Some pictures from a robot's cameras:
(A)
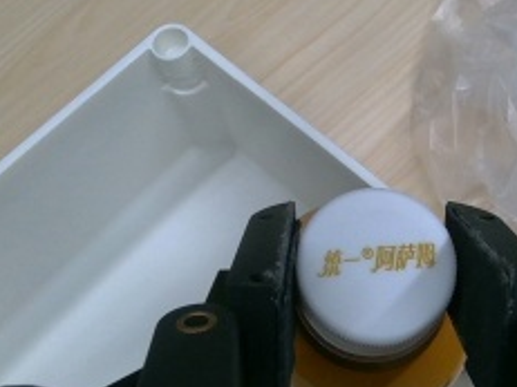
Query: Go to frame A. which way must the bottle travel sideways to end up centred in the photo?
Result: left
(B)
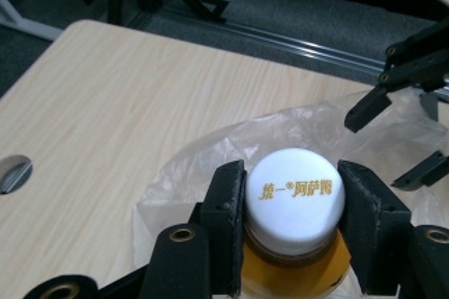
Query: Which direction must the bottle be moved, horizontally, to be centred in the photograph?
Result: left
